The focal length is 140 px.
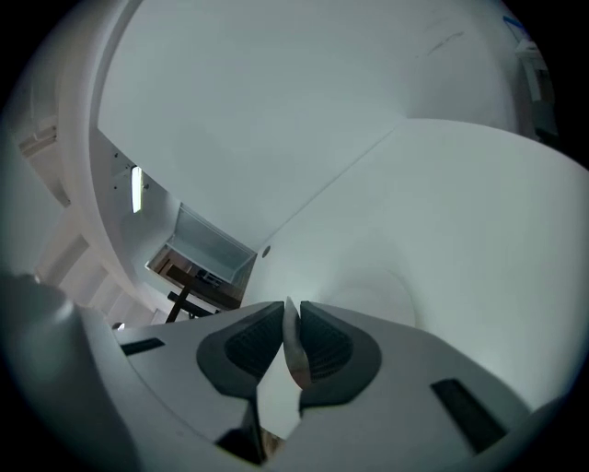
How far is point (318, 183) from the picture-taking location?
0.480 metres

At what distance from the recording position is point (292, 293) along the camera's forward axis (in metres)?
0.291

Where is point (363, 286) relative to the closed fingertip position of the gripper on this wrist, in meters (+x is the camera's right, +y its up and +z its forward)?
(0.106, -0.019, 0.070)

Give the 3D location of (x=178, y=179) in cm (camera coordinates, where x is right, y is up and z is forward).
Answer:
(-52.6, 25.1, 50.3)

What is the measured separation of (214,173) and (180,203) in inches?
148.77

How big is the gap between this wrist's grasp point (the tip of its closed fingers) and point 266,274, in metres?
0.368

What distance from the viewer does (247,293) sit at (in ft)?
1.611

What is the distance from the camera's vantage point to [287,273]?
355mm

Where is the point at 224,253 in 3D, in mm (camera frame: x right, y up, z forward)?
(-2248, -633, 4212)

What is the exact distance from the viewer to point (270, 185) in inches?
19.78

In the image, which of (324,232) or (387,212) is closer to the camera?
(387,212)

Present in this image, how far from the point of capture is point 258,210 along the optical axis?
0.576 meters

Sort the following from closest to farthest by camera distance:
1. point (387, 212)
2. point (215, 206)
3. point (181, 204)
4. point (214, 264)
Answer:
1. point (387, 212)
2. point (215, 206)
3. point (181, 204)
4. point (214, 264)

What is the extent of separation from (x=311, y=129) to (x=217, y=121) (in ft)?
1.051

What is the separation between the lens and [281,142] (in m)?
0.404

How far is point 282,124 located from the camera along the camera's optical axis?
370mm

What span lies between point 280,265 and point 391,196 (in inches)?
13.13

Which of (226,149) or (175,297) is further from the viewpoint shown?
(175,297)

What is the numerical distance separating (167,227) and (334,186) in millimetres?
5080

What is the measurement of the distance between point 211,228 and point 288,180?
151.23 inches

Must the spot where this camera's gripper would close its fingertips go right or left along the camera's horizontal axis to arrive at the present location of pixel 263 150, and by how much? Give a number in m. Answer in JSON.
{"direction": "left", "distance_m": 0.094}

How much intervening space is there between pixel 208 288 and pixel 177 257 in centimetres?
372.8

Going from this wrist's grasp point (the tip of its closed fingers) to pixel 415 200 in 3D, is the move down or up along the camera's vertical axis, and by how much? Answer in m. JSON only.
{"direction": "up", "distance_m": 0.108}

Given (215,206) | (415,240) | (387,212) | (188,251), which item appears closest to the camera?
(415,240)

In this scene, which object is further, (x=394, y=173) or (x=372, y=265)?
(x=394, y=173)

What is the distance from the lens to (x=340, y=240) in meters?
0.271

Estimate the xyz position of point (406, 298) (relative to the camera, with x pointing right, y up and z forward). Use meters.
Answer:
(0.127, -0.072, 0.123)
